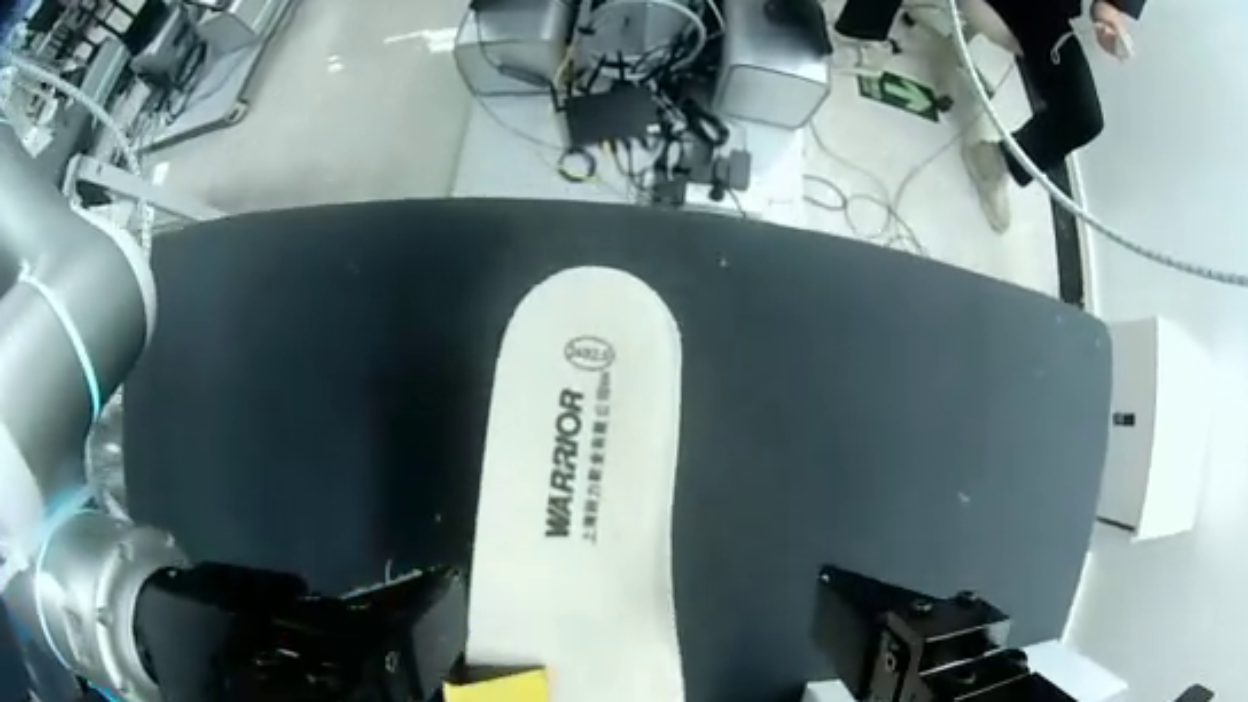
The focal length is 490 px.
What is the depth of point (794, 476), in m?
0.359
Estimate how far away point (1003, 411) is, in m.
0.366
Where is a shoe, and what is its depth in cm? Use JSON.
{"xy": [987, 170], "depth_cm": 105.8}
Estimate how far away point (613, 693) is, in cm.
15.9
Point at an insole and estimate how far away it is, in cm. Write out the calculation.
Location: (570, 567)
Endpoints: (474, 559), (672, 556)
Span in the image = √((672 − 474)² + (559 − 556)²) = 198 px
Actual span ≈ 7.0 cm
Distance from the camera = focal length × actual span / span in the image = 490 × 7.0 / 198 = 17.3 cm
